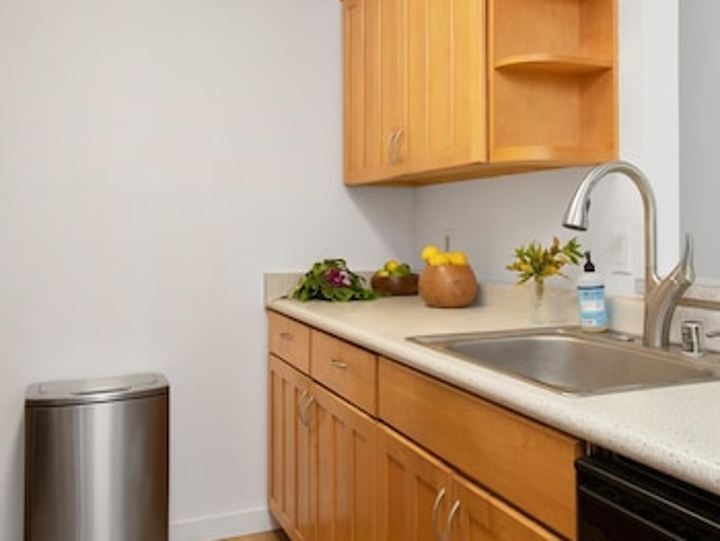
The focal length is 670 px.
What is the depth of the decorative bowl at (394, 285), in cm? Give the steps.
Edge pixels: (370, 284), (418, 284)
Actual size ≈ 19.0 cm
Size in the image = 418 − 370 = 48 px
Distance from the camera = focal length × actual size ÷ size in the image = 670 × 19.0 ÷ 48 = 265.2 cm
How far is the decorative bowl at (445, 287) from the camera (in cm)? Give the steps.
Edge pixels: (418, 287), (479, 287)
Actual size ≈ 20.6 cm
Size in the image = 479 − 418 = 61 px
Distance from the camera = focal length × actual size ÷ size in the image = 670 × 20.6 ÷ 61 = 226.3 cm
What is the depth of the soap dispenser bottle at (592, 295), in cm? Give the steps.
Edge pixels: (588, 251), (594, 330)
Actual size ≈ 20.3 cm
Size in the image = √((594 − 588)² + (330 − 251)²) = 79 px
Distance from the camera = focal length × actual size ÷ size in the image = 670 × 20.3 ÷ 79 = 172.2 cm
